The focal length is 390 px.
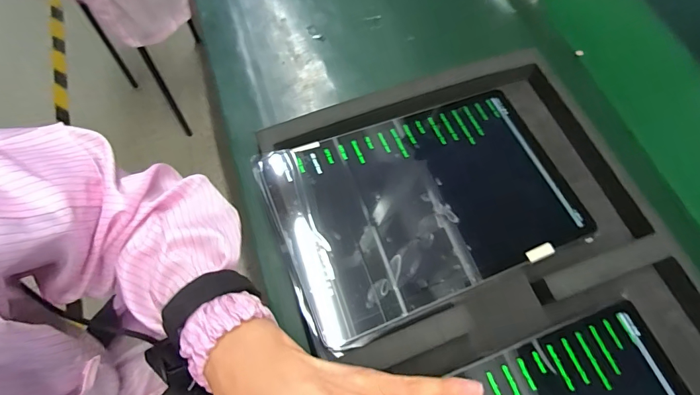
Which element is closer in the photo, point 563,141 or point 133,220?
point 133,220

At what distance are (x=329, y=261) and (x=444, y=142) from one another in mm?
157

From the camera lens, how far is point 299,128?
0.36 meters

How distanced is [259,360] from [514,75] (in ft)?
1.17

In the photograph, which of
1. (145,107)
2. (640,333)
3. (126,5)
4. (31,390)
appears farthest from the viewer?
(145,107)

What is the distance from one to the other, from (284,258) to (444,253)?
0.13 m

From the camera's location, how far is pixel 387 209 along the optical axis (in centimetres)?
33.1

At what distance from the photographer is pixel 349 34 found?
46.2cm

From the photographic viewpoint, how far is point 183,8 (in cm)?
82.9

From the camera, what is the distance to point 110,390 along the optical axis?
12.43 inches

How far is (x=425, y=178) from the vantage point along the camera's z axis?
347mm

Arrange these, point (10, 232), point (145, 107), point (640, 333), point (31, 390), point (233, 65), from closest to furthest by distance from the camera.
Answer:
1. point (10, 232)
2. point (31, 390)
3. point (640, 333)
4. point (233, 65)
5. point (145, 107)

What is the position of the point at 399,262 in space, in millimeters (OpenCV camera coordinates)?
(39, 51, 314)

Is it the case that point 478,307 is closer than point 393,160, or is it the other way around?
point 478,307

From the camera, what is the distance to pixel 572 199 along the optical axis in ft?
1.17

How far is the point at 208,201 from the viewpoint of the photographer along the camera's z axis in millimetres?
312

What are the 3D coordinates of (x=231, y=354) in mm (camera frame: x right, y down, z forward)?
(-70, 93, 234)

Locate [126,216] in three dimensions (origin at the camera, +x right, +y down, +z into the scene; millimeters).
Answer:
(-166, 14, 293)

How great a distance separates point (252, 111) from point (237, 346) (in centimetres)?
25.7

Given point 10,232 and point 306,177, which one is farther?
point 306,177

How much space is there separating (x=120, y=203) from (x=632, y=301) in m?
0.40

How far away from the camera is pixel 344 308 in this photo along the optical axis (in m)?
0.29

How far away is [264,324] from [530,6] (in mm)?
451
